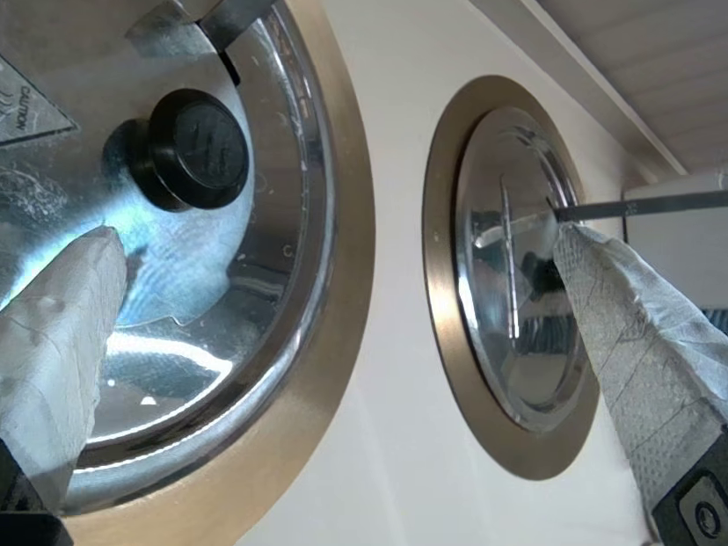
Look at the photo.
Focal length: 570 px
Query: Can you tell how far the lid @ (19, 58) is from the camera?
A. 10 cm
B. 4 cm
C. 6 cm
D. 17 cm
Result: D.
Query: distance from the spot at (238, 144) to the lid @ (19, 58)?
A. 14 cm
B. 23 cm
C. 39 cm
D. 8 cm
Result: D.
Query: How far back from the lens is the spot at (137, 464)?
A. 26 cm
B. 12 cm
C. 18 cm
D. 8 cm
Result: C.
Query: Distance, the spot at (137, 464) to the spot at (444, 185)?
A. 16 cm
B. 26 cm
C. 42 cm
D. 10 cm
Result: B.
Query: In this picture, how far from the camera is the spot at (25, 260)?
A. 35 cm
B. 16 cm
Result: B.
